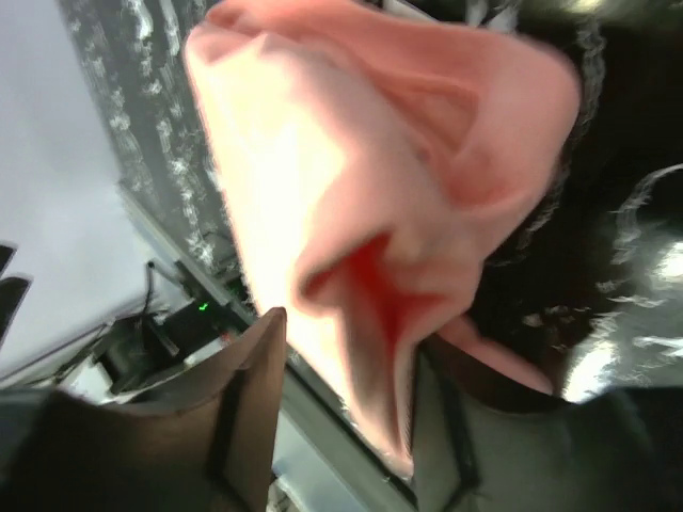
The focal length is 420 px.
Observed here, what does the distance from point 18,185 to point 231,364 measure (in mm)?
694

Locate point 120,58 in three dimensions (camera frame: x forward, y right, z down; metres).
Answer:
(0.404, -0.221, -0.198)

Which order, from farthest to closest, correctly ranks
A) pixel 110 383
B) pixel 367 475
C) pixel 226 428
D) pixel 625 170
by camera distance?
1. pixel 110 383
2. pixel 367 475
3. pixel 625 170
4. pixel 226 428

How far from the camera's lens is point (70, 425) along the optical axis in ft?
0.126

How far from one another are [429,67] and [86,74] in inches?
21.38

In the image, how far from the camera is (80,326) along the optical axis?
0.830 meters

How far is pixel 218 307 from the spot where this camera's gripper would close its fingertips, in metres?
0.454

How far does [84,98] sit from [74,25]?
0.140m

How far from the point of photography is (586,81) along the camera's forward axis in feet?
0.406

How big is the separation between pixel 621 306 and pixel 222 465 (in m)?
0.144

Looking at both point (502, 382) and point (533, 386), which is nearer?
point (502, 382)

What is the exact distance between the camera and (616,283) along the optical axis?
0.480 ft

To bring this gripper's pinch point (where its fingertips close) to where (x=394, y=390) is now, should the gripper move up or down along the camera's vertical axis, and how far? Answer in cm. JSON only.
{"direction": "down", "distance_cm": 2.2}

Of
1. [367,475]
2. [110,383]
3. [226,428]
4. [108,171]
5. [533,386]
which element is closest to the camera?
[226,428]

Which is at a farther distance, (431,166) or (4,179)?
(4,179)

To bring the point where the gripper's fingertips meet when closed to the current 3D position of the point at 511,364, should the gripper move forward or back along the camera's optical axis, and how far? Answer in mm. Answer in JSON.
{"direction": "forward", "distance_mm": 43}

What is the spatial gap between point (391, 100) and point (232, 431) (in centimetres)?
11.7

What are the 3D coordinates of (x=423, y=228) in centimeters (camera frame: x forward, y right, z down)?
(11.6, 2.2, -0.9)

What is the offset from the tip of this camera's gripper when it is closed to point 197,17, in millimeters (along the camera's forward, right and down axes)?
(117, -93, -176)

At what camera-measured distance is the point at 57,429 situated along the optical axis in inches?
1.44

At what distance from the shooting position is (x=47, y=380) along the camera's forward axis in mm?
788

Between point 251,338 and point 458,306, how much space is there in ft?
0.207

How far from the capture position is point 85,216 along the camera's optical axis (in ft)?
2.299

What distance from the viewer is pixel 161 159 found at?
0.460 metres

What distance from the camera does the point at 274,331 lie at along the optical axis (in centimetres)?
12.5

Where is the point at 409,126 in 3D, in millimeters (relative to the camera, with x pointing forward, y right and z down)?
(139, 21, -45)

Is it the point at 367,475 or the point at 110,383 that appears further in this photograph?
the point at 110,383
